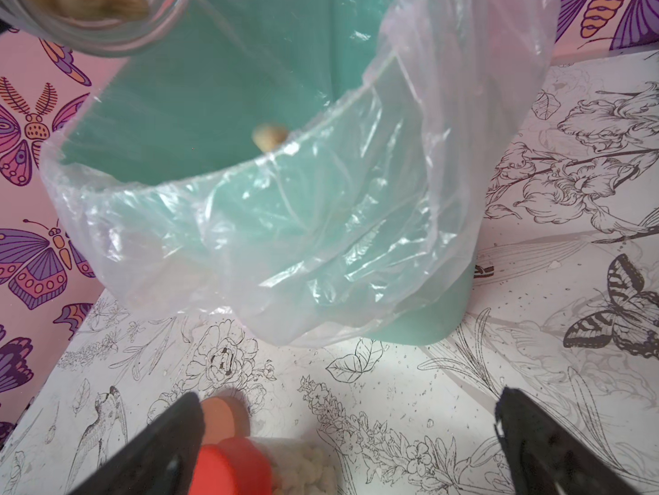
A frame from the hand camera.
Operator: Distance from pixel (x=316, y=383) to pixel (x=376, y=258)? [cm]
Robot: 25.3 centimeters.
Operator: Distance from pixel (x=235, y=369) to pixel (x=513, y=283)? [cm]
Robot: 32.3 centimeters.
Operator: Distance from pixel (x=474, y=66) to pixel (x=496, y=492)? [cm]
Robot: 26.9 centimeters.
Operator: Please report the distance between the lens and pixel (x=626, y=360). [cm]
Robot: 21.6 centimeters.
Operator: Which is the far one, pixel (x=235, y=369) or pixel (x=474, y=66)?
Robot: Pixel (x=235, y=369).
